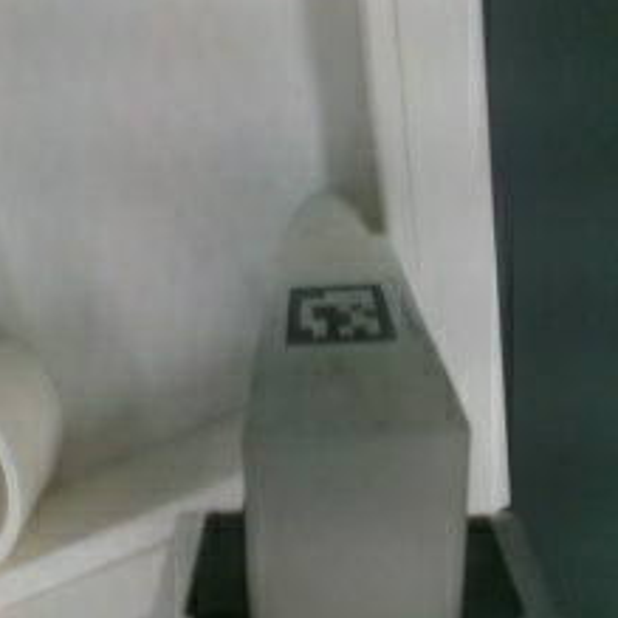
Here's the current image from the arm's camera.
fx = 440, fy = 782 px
Q1. At what distance from the camera does the surface at <162, 263> appear? Tell me briefly.
A1. Maybe 151 mm.

Q2. In this picture, how far from the camera is the surface at <577, 492>? Tell me briefly.
A2. Somewhere near 168 mm.

Q3. Guess how far the surface at <399, 207> is from the lens. Tell me briefly.
A3. It's about 120 mm away.

Q4. How far back from the lens is the surface at <413, 32>? Tell me briefly.
A4. Its depth is about 112 mm.

Q5. How far is the surface at <571, 309> from where the picture was taken? Tell me briefly.
A5. Somewhere near 154 mm.

Q6. Tell me how far into the scene the surface at <66, 594> sits, measured from the camera. Tell me briefly.
A6. Estimated at 146 mm.

Q7. How much distance separates the camera from the surface at <12, 486>? Tell me briefly.
A7. It's 137 mm away.

